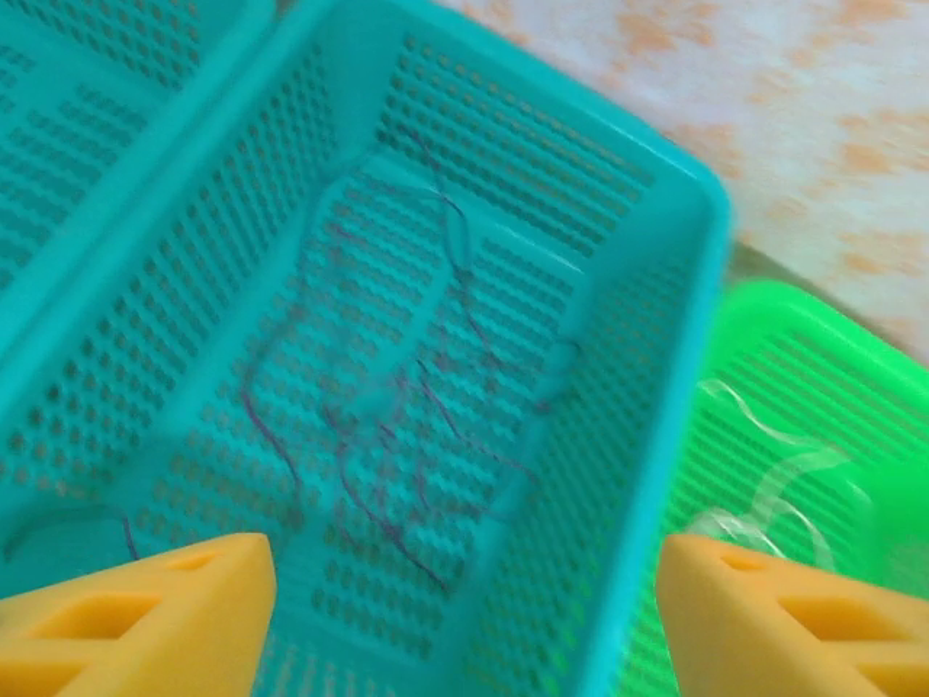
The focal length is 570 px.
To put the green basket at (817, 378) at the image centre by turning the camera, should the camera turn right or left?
right
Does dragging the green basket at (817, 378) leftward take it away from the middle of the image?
no
